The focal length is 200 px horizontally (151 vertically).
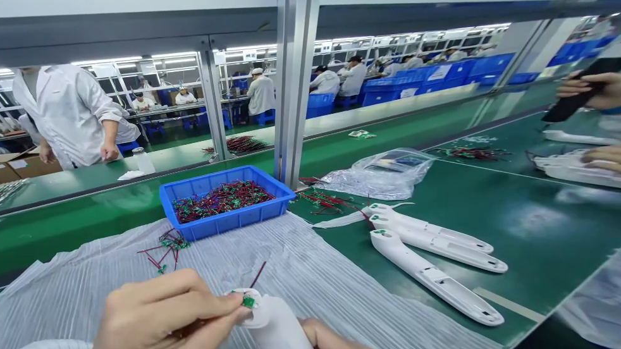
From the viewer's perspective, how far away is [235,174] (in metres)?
0.483

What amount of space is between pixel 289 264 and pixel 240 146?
2.047 feet

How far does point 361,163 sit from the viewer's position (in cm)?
56.9

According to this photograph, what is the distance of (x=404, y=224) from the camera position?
442 mm

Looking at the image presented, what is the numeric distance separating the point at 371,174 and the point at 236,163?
42.6 cm

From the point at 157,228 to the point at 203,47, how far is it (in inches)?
23.98

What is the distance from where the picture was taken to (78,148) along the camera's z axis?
60.4cm

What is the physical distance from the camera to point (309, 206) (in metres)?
0.481

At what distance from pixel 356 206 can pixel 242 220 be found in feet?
0.794

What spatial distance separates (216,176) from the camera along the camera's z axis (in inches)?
17.72

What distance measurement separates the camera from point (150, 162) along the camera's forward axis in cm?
55.9

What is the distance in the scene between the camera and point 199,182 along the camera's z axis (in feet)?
1.399

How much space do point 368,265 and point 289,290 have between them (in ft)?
0.419

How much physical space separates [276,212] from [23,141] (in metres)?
4.546

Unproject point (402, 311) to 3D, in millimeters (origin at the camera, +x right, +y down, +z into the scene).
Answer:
(96, 212, 305)

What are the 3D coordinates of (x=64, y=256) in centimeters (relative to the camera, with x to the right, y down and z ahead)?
(-39.4, 19.4, 19.5)

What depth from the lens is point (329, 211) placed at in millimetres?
475

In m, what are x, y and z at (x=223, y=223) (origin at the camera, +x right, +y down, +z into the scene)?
(-0.143, 0.120, 0.342)
